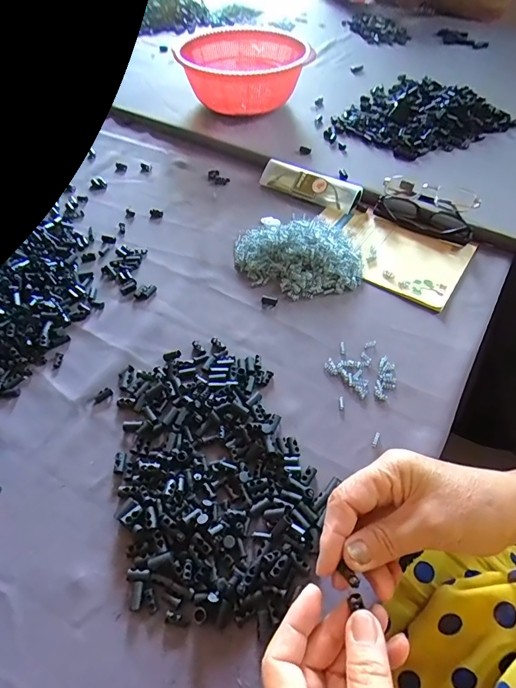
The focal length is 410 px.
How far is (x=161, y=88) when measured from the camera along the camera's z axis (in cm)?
85.0

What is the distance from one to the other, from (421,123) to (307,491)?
65.8 centimetres

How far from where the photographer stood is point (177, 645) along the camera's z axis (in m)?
0.290

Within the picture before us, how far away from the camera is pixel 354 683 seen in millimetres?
213

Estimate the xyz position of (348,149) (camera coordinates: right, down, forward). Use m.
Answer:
(0.151, -0.326, 0.686)

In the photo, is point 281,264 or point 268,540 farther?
point 281,264

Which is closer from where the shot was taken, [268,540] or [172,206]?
[268,540]

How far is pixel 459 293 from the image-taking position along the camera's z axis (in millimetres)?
499

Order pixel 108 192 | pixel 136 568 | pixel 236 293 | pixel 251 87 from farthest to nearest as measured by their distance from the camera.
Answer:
pixel 251 87 > pixel 108 192 > pixel 236 293 > pixel 136 568

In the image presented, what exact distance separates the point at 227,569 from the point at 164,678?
0.077 m

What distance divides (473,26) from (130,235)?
1126 millimetres

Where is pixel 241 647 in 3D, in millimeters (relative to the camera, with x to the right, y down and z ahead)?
(-12, 214, 288)

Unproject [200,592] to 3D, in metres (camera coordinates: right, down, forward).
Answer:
(-0.042, 0.184, 0.304)

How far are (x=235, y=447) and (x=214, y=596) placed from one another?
0.378ft

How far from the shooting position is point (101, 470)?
1.209 feet

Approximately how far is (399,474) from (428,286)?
1.017 feet

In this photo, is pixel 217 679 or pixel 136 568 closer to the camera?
pixel 217 679

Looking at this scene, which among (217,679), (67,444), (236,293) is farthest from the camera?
(236,293)

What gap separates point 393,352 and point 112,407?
0.978 ft

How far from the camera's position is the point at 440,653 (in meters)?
0.332

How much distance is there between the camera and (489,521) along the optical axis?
248mm

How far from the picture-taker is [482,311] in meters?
0.481

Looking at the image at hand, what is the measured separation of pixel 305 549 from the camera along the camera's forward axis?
32.0 cm
